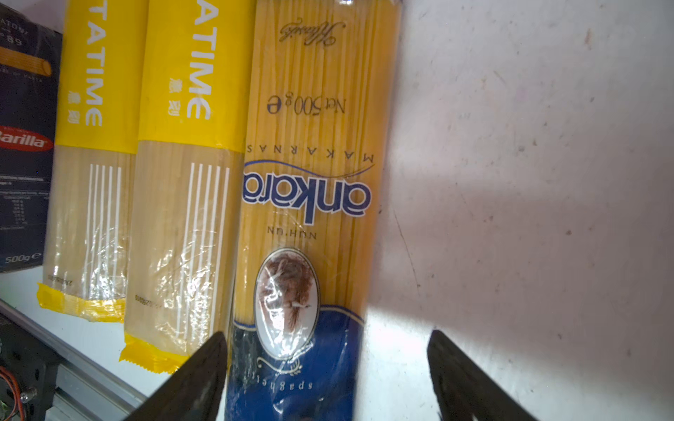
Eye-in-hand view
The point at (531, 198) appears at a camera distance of 12.1 cm.
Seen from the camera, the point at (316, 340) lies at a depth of 12.9 cm.
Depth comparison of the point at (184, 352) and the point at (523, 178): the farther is the point at (184, 352).
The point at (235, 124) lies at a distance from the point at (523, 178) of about 16.5 cm.
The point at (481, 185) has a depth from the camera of 12.7 cm.
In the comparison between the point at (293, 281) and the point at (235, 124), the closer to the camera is the point at (293, 281).
